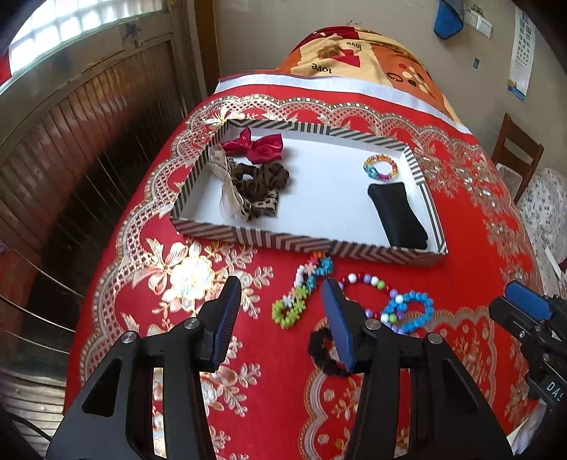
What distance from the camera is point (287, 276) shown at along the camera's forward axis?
0.754ft

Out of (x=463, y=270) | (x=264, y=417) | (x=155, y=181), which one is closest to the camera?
(x=264, y=417)

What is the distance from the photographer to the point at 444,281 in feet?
0.726

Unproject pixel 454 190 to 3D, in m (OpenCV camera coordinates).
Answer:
(0.334, -0.079, 0.318)

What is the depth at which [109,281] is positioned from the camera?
21.5 centimetres

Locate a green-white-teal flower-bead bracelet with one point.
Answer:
(301, 292)

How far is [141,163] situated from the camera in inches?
17.66

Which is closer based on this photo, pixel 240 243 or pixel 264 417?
pixel 264 417

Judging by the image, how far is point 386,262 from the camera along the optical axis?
237 millimetres

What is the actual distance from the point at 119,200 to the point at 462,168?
789 mm

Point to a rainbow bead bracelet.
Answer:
[381,168]

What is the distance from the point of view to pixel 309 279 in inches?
8.50

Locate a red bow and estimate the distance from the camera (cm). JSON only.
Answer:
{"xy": [257, 147], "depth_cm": 31.9}

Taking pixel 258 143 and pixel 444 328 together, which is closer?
pixel 444 328

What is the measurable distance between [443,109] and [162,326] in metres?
0.780

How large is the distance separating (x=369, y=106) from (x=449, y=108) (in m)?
0.377

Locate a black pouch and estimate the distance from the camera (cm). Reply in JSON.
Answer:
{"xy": [397, 214], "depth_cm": 24.1}

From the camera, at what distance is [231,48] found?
0.579m

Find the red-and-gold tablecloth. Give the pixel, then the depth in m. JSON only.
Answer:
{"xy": [152, 198], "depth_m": 0.290}

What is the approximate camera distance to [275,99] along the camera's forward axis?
1.330ft

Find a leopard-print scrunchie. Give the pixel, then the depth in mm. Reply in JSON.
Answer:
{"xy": [260, 189], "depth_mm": 271}

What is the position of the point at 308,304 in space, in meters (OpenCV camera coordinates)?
(0.028, 0.074, 0.213)

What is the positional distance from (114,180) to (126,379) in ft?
1.546
